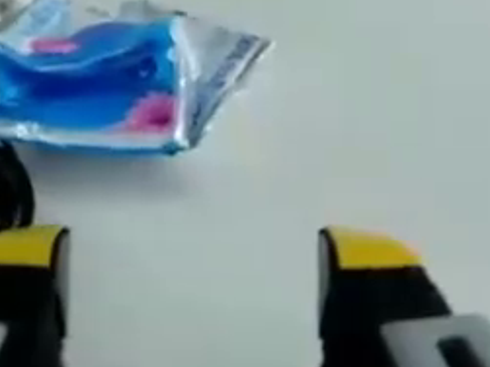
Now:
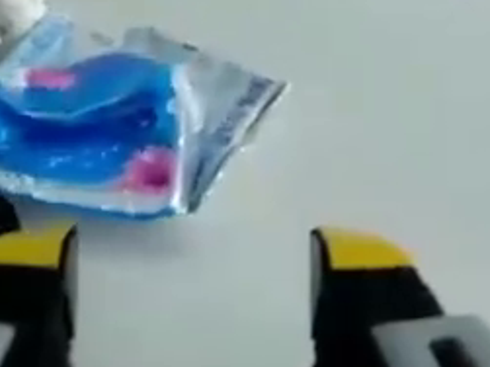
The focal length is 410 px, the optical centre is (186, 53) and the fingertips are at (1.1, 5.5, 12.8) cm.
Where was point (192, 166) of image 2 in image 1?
[191, 108]
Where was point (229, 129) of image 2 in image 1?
[222, 76]
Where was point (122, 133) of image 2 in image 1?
[124, 84]
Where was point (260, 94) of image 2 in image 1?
[248, 49]
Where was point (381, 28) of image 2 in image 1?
out of view
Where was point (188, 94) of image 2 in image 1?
[186, 45]
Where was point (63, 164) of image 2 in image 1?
[70, 113]
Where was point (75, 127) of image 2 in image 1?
[80, 80]
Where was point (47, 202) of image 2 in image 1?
[57, 145]
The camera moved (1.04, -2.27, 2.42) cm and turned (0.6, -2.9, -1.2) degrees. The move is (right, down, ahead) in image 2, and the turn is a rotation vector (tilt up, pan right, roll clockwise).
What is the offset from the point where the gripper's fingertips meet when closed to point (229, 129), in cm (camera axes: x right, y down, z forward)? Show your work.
Same point in image 1: (222, 76)
Lens distortion: small
Corrected for the turn = (222, 76) rotated by (-0.6, 2.9, 1.2) degrees = (243, 81)
Parallax in y = 81 - 129 = -48 px
Pixels from centre = 81 - 53 = 28 px
Depth = (focal length * move down - pixels from centre * move ahead) / parallax = (410 * (-2.27) - 28 * 2.42) / (-48) = (-930.7 - 67.76) / (-48) = -998.46 / (-48) = 20.8 cm
Right of the camera = (x - centre x) * depth / focal length = (229 - 186) * 20.8 / 410 = 2.2 cm
Down from the camera = (y - centre y) * depth / focal length = (129 - 53) * 20.8 / 410 = 3.9 cm
Offset = (right, down, depth) - fingertips = (2.2, 3.9, 20.8) - (1.1, 5.5, 12.8) = (1.1, -1.6, 8.0) cm
Between the fingers? no
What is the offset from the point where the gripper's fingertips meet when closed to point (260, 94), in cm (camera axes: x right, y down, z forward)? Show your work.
Same point in image 1: (248, 49)
Lens distortion: small
Corrected for the turn = (248, 49) rotated by (-0.6, 2.9, 1.2) degrees = (269, 55)
Parallax in y = 55 - 94 = -39 px
Pixels from centre = 55 - 53 = 2 px
Depth = (focal length * move down - pixels from centre * move ahead) / parallax = (410 * (-2.27) - 2 * 2.42) / (-39) = (-930.7 - 4.84) / (-39) = -935.54 / (-39) = 24.0 cm
Right of the camera = (x - centre x) * depth / focal length = (260 - 186) * 24.0 / 410 = 4.3 cm
Down from the camera = (y - centre y) * depth / focal length = (94 - 53) * 24.0 / 410 = 2.4 cm
Offset = (right, down, depth) - fingertips = (4.3, 2.4, 24.0) - (1.1, 5.5, 12.8) = (3.2, -3.1, 11.2) cm
Between the fingers? no
